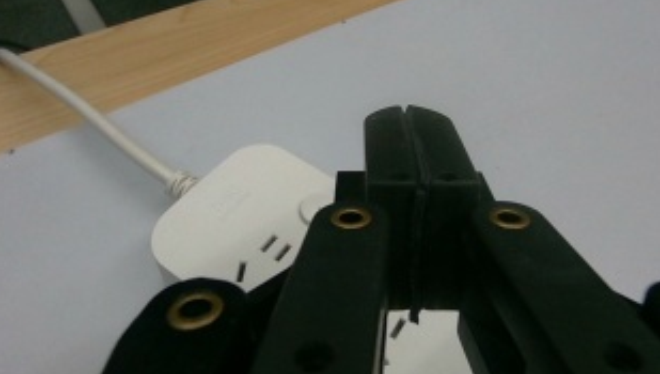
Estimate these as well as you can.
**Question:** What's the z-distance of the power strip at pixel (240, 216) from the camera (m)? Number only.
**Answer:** 0.180

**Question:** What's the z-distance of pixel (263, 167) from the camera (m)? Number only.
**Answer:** 0.195

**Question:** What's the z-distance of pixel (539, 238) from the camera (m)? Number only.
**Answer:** 0.070

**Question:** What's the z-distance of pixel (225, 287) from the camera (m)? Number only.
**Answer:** 0.067

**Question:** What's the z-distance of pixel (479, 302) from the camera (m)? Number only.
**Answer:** 0.077

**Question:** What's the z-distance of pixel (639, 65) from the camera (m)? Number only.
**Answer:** 0.303

